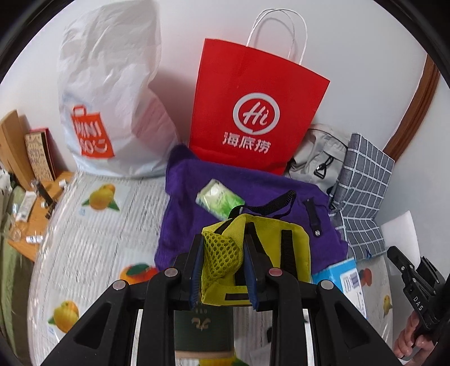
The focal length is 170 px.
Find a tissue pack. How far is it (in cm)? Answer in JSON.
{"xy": [219, 198], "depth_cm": 31.1}
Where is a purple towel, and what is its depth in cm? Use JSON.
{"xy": [185, 220], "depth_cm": 27.8}
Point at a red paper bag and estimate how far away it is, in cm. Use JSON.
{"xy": [253, 112], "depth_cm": 28.0}
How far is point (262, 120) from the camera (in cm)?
29.2
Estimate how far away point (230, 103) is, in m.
0.27
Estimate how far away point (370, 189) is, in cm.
35.4
